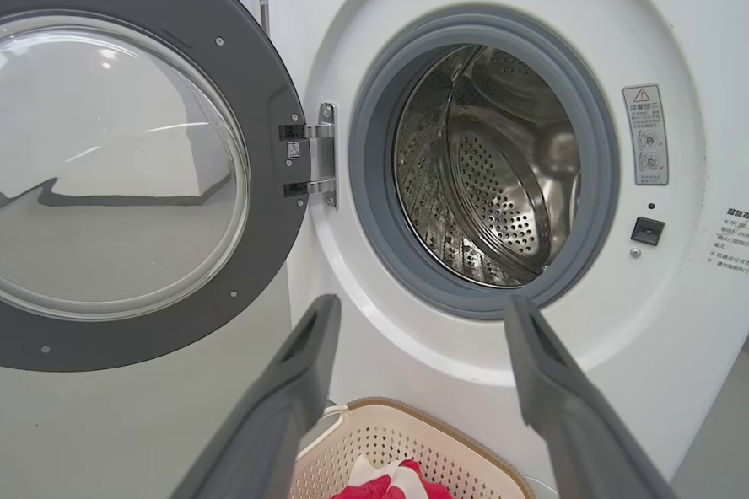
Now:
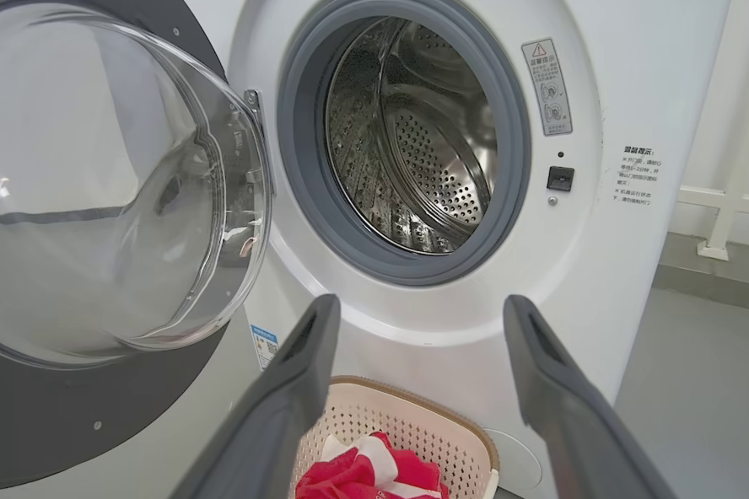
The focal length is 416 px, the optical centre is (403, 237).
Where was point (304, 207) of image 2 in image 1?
[365, 223]
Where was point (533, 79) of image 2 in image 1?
[631, 125]
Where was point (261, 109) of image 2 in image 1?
[335, 122]
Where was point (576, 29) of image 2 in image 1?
[689, 79]
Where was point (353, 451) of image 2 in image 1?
[386, 479]
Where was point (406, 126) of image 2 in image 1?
[470, 148]
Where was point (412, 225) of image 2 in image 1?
[464, 248]
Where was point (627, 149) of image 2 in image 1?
[730, 211]
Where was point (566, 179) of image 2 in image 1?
[653, 233]
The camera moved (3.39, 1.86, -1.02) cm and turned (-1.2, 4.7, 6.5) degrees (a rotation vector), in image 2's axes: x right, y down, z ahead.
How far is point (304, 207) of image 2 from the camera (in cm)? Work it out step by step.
In image 1: (365, 223)
Lens distortion: small
Corrected for the turn = (365, 223) rotated by (1.2, -4.7, -6.5) degrees = (328, 220)
Disparity in x = 328 - 304 = 24 px
Pixels from centre = 328 - 403 = -75 px
Depth = (focal length * move right - pixels from centre * move ahead) / disparity = (416 * 3.39 - (-75) * (-1.02)) / 24 = (1410.24 - 76.5) / 24 = 1333.74 / 24 = 55.6 cm
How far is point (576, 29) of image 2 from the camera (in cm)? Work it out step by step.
In image 1: (689, 79)
Lens distortion: too large to triangulate
Depth by eye ~ 31.3 cm
